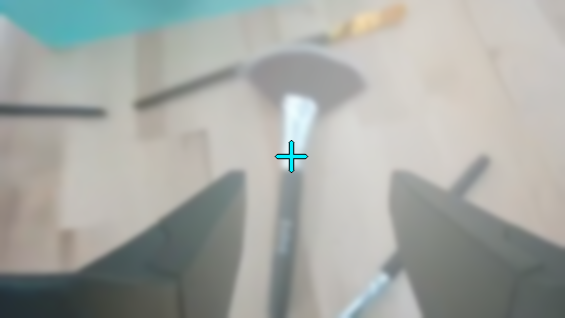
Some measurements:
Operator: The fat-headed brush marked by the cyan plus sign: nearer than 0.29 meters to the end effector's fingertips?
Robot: yes
